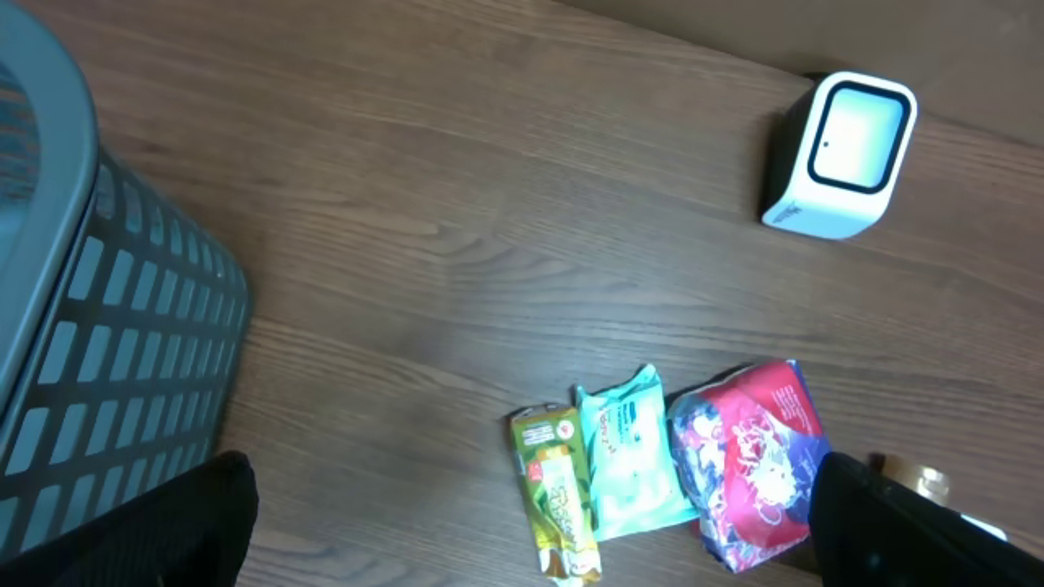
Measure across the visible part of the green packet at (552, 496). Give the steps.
True span: about 5.0 cm
Endpoints: (525, 502), (588, 490)
Apparent span = sqrt((588 - 525)^2 + (502 - 490)^2) = 64 px
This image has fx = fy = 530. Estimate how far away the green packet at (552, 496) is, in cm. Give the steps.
Distance from the camera = focal length * true span / apparent span = 530 * 5.0 / 64 = 41.4 cm
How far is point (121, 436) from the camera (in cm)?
27.4
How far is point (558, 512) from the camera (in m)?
0.408
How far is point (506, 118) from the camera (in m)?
0.502
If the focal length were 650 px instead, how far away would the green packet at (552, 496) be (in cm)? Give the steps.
Distance from the camera = focal length * true span / apparent span = 650 * 5.0 / 64 = 50.8 cm
